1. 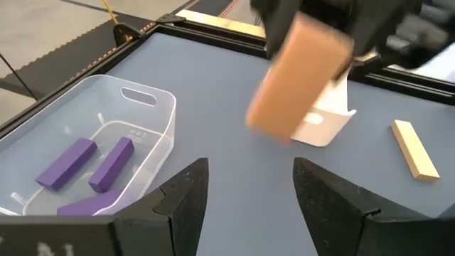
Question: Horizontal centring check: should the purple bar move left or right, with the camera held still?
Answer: right

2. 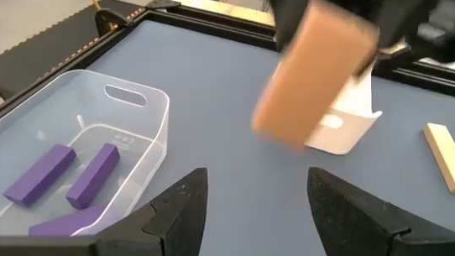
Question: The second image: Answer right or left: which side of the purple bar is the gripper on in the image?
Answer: right

